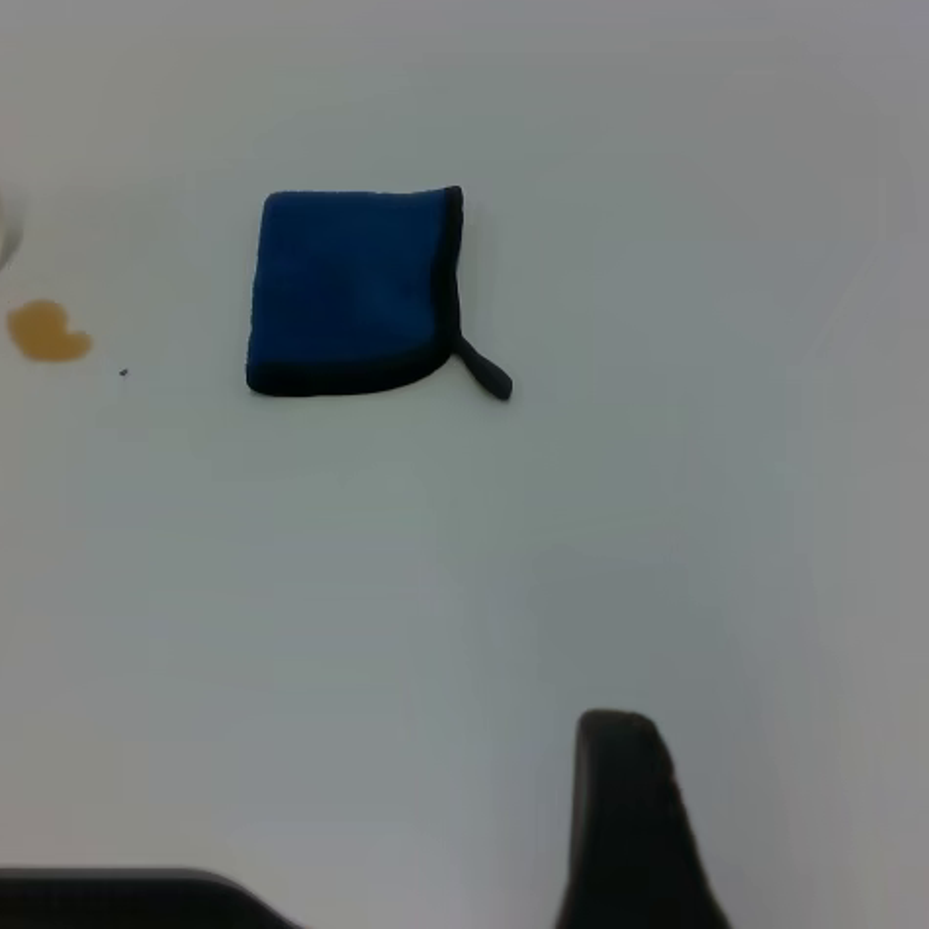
Width of the stain at (47, 335) please. Roughly is fine. Write numbers in words. three centimetres
What's the z-distance of the rag at (353, 290) from the camera? Roughly is fine. Write numbers in words. sixty centimetres
How far does the camera sit from the stain at (47, 335)? Roughly is fine. Write numbers in words. sixty-two centimetres
